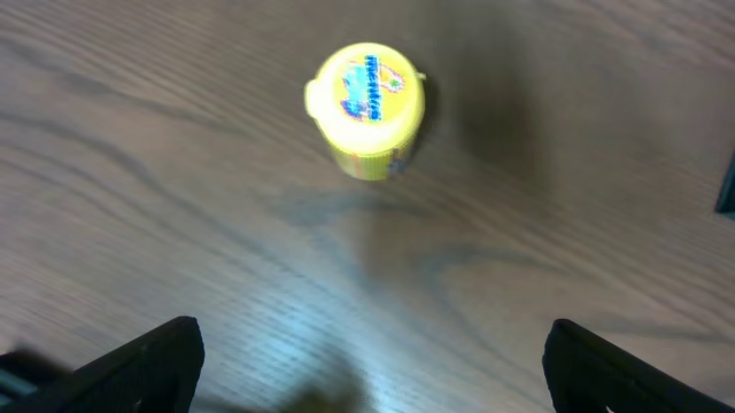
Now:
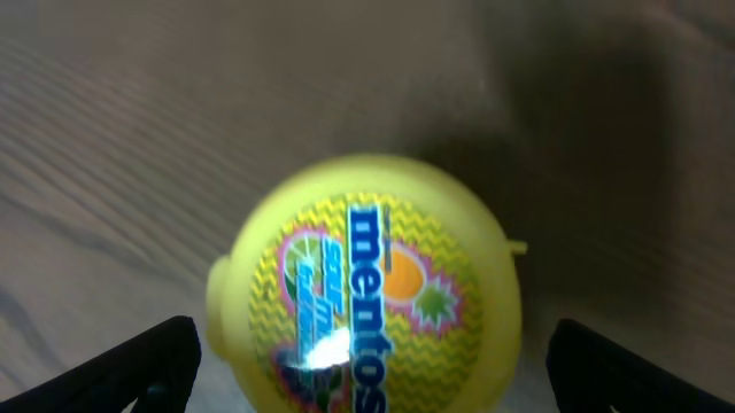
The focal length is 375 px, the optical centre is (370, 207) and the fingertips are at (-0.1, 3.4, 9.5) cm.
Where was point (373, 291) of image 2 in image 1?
[374, 80]
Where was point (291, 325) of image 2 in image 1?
[347, 91]
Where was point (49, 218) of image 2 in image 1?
[148, 102]
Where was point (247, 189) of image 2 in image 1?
[285, 77]
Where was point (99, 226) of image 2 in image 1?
[185, 104]
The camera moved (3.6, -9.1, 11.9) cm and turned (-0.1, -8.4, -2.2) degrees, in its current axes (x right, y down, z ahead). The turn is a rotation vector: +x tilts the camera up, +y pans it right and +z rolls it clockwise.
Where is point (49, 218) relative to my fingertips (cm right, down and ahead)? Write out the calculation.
Same point in image 1: (148, 102)
Lens distortion: small
With the camera's turn undone = (148, 102) rotated by (0.1, 8.4, 2.2) degrees = (220, 102)
Disparity in x = 220 − 49 = 171 px
Pixels from centre = 220 − 370 = -150 px
Depth = (focal length × move right − pixels from centre × move ahead) ÷ disparity = (375 × 3.6 − (-150) × 11.9) ÷ 171 = (1350 − (-1785)) ÷ 171 = 3135 ÷ 171 = 18.3 cm
Right of the camera ≈ -15.9 cm
Down from the camera ≈ 0.6 cm
Offset = (right, down, depth) − fingertips = (-15.9, 0.6, 18.3) − (-0.1, 3.4, 9.5) = (-15.8, -2.8, 8.8) cm
Would the fingertips close on that exact spot? no
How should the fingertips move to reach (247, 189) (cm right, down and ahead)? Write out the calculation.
Same point in image 1: (285, 77)
Lens distortion: small
With the camera's turn undone = (285, 77) rotated by (0.1, 8.4, 2.2) degrees = (346, 77)
Disparity in y = 77 − 189 = -112 px
Pixels from centre = 77 − 207 = -130 px
Depth = (focal length × move down − pixels from centre × move ahead) ÷ disparity = (375 × (-9.1) − (-130) × 11.9) ÷ (-112) = (-3412.5 − (-1547)) ÷ (-112) = -1865.5 ÷ (-112) = 16.7 cm
Right of the camera = (x − centre x) × depth ÷ focal length = (247 − 370) × 16.7 ÷ 375 = -5.5 cm
Down from the camera = (y − centre y) × depth ÷ focal length = (189 − 207) × 16.7 ÷ 375 = -0.8 cm
Offset = (right, down, depth) − fingertips = (-5.5, -0.8, 16.7) − (-0.1, 3.4, 9.5) = (-5.4, -4.2, 7.2) cm
Would the fingertips close on that exact spot? no
